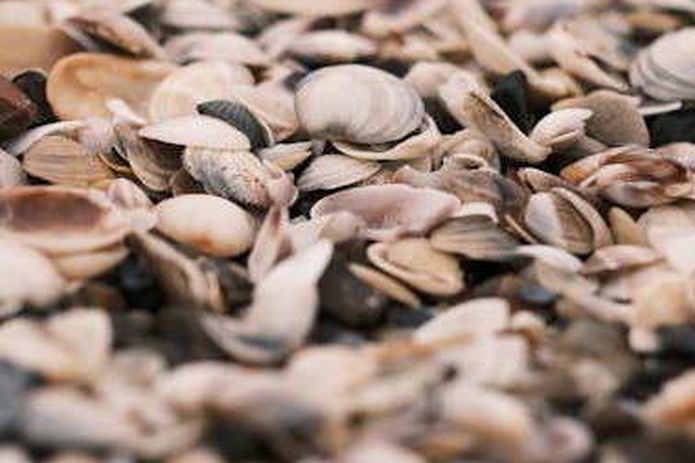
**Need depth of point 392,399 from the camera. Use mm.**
Looks like 323 mm.

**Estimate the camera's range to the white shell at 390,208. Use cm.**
The depth is 37.4 cm.

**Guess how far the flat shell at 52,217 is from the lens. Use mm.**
361 mm or so.

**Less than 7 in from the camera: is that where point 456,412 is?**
no

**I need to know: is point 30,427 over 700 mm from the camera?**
no

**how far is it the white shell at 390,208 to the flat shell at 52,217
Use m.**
The distance is about 0.060 m.

